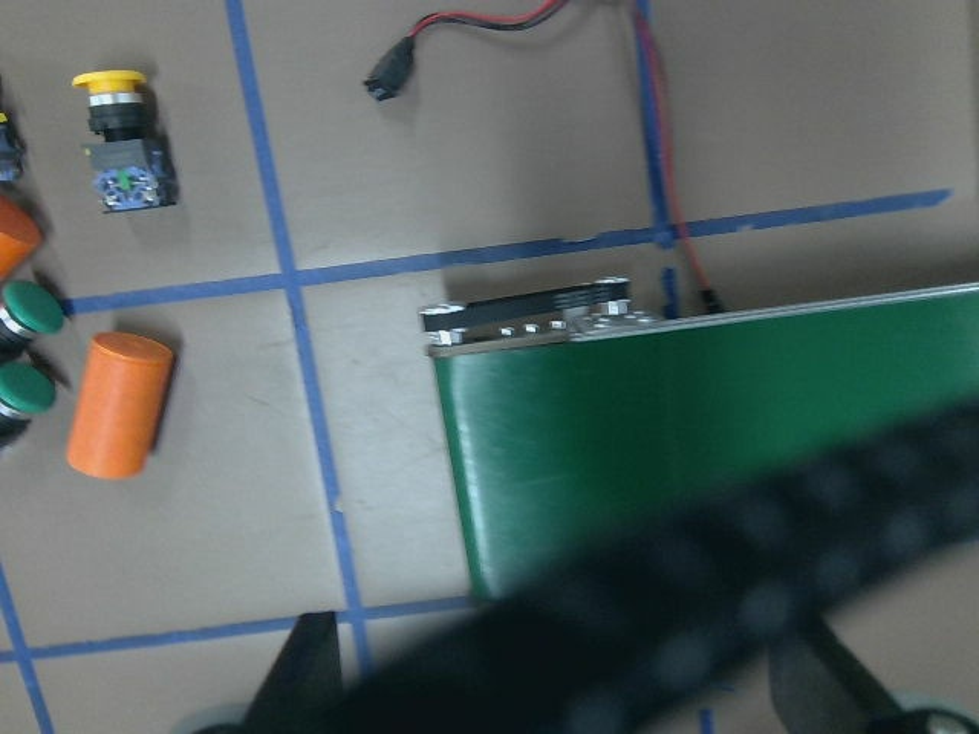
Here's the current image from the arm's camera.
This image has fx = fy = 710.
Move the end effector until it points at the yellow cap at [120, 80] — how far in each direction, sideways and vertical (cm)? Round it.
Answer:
left: 23 centimetres; up: 19 centimetres
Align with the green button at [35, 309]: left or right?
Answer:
left
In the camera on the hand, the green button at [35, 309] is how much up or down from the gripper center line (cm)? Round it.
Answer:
up: 6 centimetres
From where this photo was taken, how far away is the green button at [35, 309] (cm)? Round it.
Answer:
43 centimetres
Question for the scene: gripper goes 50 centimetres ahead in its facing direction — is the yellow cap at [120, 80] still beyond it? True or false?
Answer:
false
